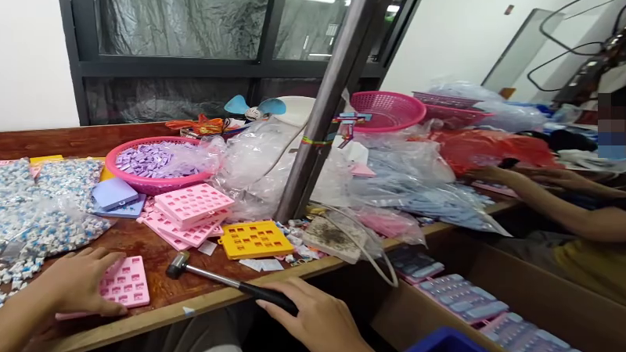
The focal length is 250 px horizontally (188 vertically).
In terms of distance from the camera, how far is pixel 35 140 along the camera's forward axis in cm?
50.2

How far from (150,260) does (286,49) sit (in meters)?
1.34

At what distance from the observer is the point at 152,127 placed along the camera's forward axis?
780 millimetres

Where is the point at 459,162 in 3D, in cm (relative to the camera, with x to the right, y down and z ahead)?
(50.2, -8.6, 142.7)

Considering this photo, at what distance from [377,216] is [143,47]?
3.303 ft

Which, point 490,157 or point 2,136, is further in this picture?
point 490,157

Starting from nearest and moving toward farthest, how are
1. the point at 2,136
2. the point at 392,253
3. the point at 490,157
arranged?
the point at 2,136, the point at 392,253, the point at 490,157

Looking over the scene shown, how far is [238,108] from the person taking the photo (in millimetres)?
976

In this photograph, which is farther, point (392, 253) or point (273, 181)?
point (392, 253)

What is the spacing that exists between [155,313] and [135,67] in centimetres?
86.0

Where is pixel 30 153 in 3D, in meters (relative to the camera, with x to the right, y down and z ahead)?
(-0.853, -0.073, 0.511)

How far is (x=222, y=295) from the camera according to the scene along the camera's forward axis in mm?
433

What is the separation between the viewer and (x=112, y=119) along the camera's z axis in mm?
827

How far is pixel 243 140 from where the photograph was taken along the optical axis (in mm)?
667

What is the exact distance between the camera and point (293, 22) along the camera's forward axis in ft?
3.89

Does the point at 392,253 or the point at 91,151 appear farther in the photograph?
the point at 392,253

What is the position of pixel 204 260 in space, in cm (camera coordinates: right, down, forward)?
(-19.1, 22.6, 49.2)

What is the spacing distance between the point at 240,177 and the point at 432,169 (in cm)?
79.4

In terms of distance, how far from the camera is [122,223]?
490mm

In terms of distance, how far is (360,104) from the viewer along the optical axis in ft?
5.42

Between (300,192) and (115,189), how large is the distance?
1.454 feet

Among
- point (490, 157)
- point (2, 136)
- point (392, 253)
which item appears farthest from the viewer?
point (490, 157)

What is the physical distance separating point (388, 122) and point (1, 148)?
5.501 ft
